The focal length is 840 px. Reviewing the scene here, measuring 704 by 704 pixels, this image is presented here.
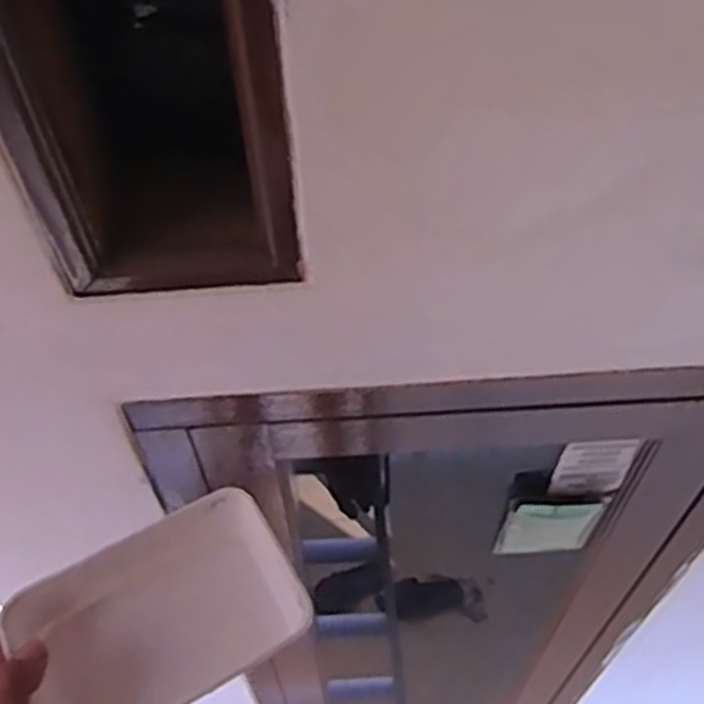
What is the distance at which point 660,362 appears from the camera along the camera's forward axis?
0.657 metres

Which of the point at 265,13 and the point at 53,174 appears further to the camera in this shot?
the point at 53,174

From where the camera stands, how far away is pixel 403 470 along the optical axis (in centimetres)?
279.7

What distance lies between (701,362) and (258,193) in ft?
1.228

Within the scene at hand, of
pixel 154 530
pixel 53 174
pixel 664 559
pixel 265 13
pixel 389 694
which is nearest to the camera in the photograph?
pixel 265 13

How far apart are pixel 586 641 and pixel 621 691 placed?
1.139 meters

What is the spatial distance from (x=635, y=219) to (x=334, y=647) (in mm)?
1792

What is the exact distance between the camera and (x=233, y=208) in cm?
55.8

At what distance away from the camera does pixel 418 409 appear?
699 mm

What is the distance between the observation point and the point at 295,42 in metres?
0.422

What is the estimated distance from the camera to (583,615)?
1.173 metres

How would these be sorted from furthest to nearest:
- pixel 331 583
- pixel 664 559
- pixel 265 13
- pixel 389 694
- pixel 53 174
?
pixel 331 583 > pixel 389 694 > pixel 664 559 > pixel 53 174 > pixel 265 13

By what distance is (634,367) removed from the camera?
66.4 cm

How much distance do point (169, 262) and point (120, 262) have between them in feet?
0.106

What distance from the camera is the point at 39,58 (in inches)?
18.87

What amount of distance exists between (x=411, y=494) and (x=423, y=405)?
7.056 feet

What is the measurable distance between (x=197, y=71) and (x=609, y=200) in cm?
27.2

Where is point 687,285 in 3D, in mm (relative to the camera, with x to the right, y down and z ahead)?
(231, -46, 583)

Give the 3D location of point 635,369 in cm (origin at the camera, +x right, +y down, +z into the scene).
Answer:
(22.3, 1.4, 66.5)

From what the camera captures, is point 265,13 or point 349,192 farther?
point 349,192

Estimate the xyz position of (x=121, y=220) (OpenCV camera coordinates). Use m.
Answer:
(-0.153, -0.087, 0.554)

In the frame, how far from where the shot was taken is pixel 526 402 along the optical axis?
0.699 m
